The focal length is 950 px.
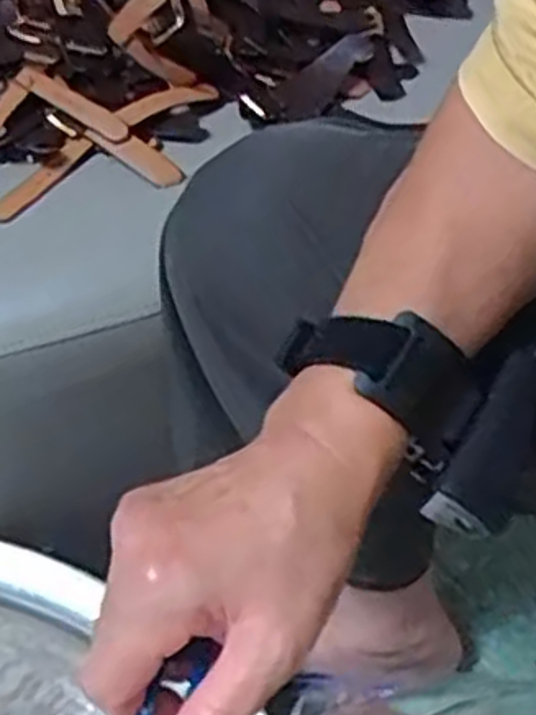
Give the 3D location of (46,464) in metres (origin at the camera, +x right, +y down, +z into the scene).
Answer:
(-0.127, 0.061, 0.542)

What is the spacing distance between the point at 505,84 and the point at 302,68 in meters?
0.284

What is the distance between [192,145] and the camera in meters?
0.586

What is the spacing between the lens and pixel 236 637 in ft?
0.995

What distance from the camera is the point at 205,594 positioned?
299 millimetres

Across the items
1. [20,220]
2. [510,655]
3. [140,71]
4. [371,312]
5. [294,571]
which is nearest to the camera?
[294,571]

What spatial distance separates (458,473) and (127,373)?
0.231m

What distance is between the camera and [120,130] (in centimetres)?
56.1

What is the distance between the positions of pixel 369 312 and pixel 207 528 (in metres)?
0.104

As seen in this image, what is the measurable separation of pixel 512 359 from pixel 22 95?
358 mm

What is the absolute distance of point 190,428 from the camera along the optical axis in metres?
0.556

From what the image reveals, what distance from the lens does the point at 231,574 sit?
30.2cm

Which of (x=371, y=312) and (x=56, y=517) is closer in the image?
(x=371, y=312)

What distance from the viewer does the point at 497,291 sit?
0.360 m

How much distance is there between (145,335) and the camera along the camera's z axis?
52.5cm

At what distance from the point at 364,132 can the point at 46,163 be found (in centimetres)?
22.5

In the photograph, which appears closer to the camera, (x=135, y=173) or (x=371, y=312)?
(x=371, y=312)

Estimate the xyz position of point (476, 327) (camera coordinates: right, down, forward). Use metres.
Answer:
(0.078, -0.012, 0.359)

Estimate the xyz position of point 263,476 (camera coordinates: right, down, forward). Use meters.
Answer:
(-0.002, 0.040, 0.322)

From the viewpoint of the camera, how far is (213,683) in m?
0.303

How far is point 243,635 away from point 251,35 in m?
0.424

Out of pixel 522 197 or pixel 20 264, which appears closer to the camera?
pixel 522 197

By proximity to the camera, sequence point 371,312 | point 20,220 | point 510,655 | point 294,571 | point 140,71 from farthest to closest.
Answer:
1. point 510,655
2. point 140,71
3. point 20,220
4. point 371,312
5. point 294,571
